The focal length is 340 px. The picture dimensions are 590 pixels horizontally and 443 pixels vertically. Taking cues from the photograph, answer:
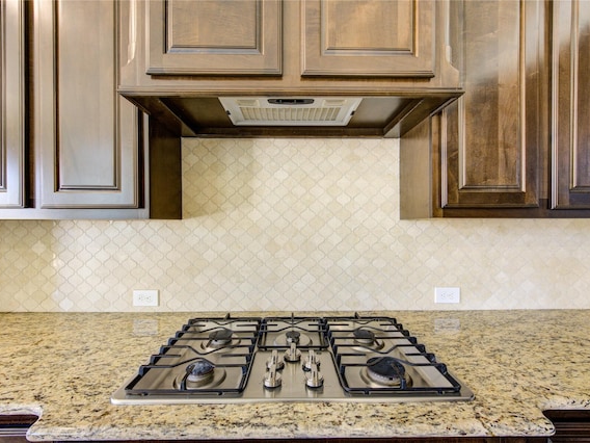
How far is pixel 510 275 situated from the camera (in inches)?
64.9

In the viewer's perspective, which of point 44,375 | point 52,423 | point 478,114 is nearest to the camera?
point 52,423

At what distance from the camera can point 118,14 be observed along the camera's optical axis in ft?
3.99

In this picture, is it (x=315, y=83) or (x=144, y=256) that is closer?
(x=315, y=83)

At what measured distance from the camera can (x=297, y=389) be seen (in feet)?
3.02

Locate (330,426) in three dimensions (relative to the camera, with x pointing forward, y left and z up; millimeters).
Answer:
(783, -81, -465)

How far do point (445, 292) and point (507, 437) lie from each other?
2.74 ft

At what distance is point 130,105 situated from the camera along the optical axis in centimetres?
123

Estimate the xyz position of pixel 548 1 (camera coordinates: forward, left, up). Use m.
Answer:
(1.25, -0.91, 0.79)

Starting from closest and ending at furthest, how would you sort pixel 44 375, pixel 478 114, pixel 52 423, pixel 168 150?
pixel 52 423
pixel 44 375
pixel 478 114
pixel 168 150

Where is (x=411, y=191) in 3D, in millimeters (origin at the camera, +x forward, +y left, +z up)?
(1469, -496, 126)

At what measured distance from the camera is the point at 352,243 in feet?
5.37

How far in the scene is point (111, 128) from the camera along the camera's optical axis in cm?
123

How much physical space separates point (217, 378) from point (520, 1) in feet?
5.29

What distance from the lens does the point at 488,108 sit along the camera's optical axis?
1.22m

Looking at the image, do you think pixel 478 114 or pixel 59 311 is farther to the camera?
pixel 59 311

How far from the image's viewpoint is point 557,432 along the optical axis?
940 millimetres

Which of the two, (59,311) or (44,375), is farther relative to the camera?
(59,311)

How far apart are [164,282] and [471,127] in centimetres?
143

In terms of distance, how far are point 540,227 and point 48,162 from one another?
211 cm

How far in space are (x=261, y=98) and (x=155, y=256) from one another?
0.91 metres

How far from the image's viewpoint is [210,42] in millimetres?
1050

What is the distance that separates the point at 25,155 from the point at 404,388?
4.82 ft
